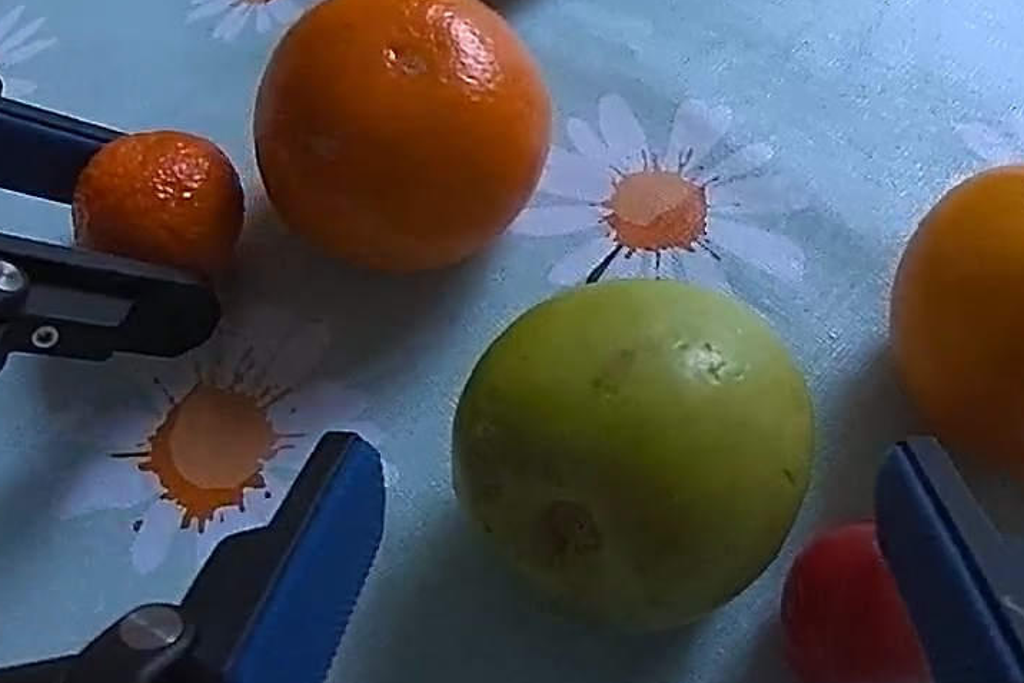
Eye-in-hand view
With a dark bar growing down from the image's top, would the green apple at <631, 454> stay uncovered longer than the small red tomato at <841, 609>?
no
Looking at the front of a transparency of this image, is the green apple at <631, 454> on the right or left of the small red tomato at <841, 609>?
left
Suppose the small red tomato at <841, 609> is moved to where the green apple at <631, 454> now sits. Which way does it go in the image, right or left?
left
